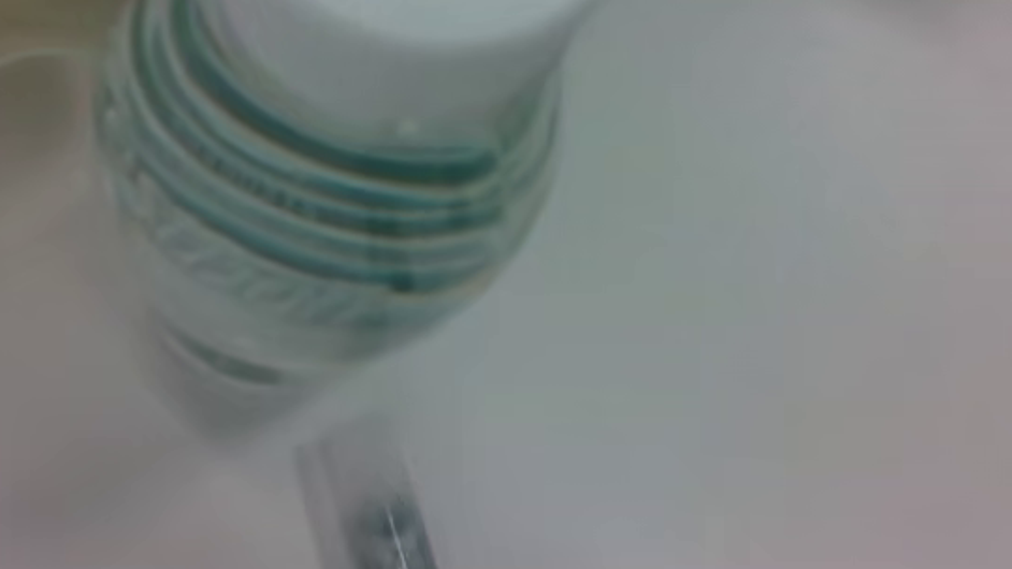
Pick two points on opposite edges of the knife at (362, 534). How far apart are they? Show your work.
Real size ≈ 2.3 cm
Edges: (318, 548), (422, 516)
Size in the image = √((422 − 318)² + (548 − 516)²) = 109 px
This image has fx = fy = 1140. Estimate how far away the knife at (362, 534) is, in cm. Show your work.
Distance from the camera = focal length × real size / size in the image = 1140 × 2.3 / 109 = 24.1 cm
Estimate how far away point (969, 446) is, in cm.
27.3
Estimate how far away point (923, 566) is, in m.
0.264
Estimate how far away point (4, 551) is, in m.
0.232
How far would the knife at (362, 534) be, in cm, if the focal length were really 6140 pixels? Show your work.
Distance from the camera = focal length × real size / size in the image = 6140 × 2.3 / 109 = 129.6 cm
